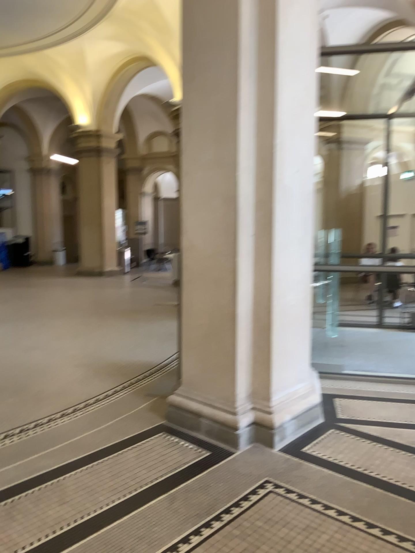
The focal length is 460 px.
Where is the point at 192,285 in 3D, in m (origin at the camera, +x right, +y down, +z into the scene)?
(-0.12, 0.08, 3.46)

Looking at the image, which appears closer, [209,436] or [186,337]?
[209,436]

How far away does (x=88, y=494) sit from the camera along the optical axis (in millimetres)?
2590

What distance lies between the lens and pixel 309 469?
114 inches

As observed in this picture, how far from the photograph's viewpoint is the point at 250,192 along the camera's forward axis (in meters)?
3.23

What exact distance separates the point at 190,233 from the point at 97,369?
2.13 m

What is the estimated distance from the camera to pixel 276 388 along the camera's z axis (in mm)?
3369

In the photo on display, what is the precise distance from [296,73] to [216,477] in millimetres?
2731

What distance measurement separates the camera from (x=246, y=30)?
10.2 feet

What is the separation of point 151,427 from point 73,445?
58 centimetres

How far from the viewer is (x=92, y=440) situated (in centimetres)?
328

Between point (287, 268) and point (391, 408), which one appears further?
point (391, 408)

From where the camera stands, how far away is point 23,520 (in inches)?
93.0

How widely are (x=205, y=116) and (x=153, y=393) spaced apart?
2.45 meters

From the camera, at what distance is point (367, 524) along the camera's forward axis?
7.72 feet

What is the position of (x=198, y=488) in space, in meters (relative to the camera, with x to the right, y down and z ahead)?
(-0.06, 1.24, 2.68)

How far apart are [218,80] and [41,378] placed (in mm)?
3215

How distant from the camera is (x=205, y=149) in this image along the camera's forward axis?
3.29 meters

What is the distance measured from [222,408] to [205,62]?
2450 mm

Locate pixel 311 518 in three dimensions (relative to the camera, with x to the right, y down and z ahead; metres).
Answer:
(0.53, 1.27, 2.39)

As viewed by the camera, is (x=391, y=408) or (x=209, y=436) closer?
(x=209, y=436)
